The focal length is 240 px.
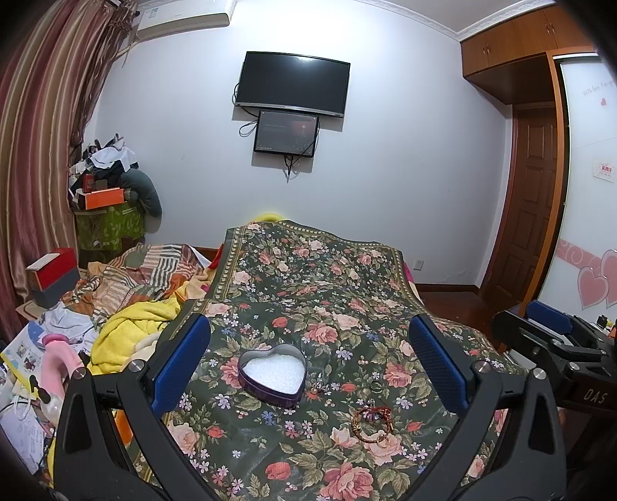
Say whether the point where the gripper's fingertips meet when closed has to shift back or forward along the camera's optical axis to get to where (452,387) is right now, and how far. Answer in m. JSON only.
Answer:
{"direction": "back", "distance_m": 0.066}

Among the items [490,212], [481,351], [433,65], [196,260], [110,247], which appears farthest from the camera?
[490,212]

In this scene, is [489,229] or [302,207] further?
[489,229]

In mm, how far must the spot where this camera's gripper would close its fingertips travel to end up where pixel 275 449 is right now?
208

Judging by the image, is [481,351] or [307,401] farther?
[481,351]

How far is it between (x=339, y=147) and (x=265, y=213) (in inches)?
27.08

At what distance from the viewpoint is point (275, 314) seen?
434 mm

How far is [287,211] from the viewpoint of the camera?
1637mm

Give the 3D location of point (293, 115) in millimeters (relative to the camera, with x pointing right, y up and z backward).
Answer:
(-104, 850, -1354)

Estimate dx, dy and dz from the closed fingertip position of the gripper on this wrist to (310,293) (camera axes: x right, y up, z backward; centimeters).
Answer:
(0.2, -8.2, -47.3)

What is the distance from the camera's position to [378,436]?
0.755 feet

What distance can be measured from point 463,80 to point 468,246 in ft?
5.120

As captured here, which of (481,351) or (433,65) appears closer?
(481,351)

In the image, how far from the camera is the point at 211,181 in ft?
4.937

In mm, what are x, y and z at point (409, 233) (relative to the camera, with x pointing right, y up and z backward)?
(793, 119, -1776)

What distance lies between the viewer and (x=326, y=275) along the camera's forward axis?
79.9cm

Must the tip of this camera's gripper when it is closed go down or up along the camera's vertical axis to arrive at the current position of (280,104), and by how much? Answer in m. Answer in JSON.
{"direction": "up", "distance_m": 0.964}

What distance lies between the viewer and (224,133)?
4.616ft

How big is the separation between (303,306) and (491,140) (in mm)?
2298

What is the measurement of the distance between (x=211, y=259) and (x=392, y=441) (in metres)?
1.016

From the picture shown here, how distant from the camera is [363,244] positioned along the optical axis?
1.047 metres

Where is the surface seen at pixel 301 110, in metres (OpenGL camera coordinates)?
(-0.052, 0.891, -1.356)

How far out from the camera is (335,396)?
0.300 metres

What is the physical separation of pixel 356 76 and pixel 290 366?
1.773 metres

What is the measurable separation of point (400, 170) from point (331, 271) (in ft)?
3.890

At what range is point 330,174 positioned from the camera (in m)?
1.573

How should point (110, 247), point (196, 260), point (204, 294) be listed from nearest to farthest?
point (204, 294) → point (196, 260) → point (110, 247)
